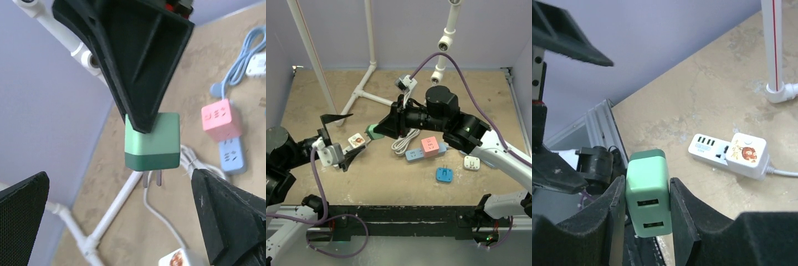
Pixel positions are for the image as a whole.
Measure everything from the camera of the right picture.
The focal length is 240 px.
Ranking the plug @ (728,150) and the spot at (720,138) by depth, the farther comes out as the spot at (720,138).
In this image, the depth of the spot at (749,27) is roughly 67.0 centimetres.
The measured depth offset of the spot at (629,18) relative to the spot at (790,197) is 16.4 centimetres.
